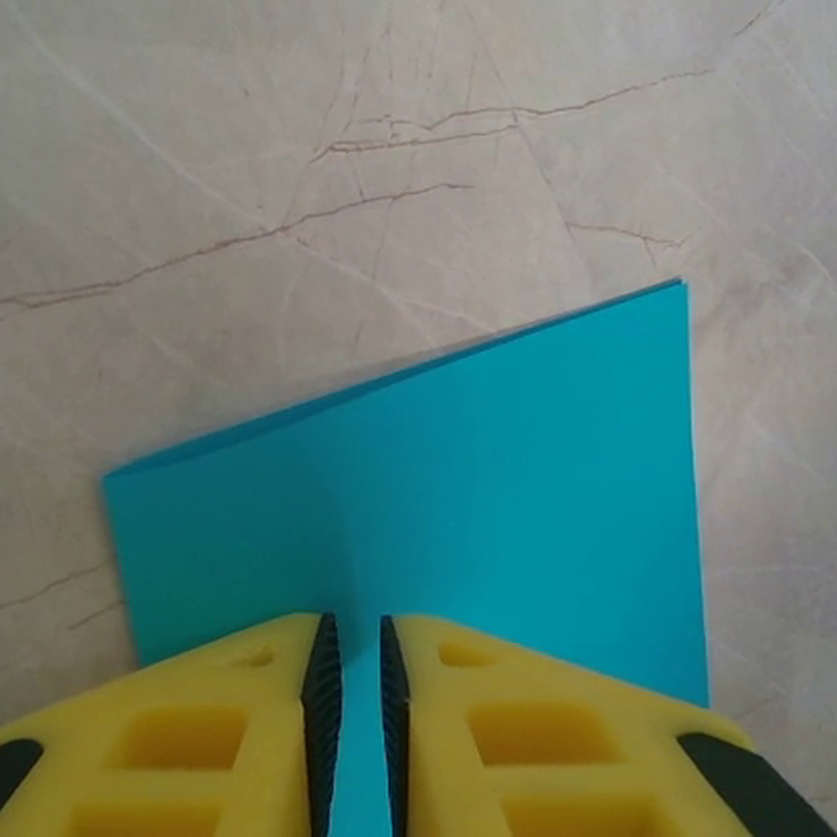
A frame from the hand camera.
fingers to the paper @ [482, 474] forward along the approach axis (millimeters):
19
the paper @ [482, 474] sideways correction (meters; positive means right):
+0.017
